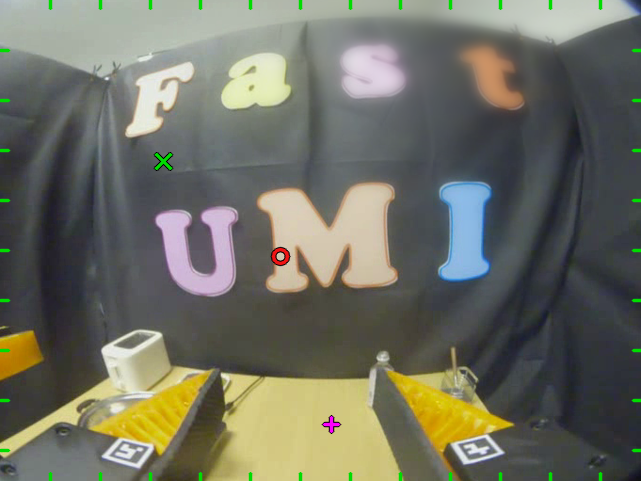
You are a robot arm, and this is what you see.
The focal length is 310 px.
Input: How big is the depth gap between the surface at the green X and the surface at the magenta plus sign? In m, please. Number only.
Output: 0.258
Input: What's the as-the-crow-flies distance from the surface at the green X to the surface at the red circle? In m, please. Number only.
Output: 0.539
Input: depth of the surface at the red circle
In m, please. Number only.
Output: 0.851
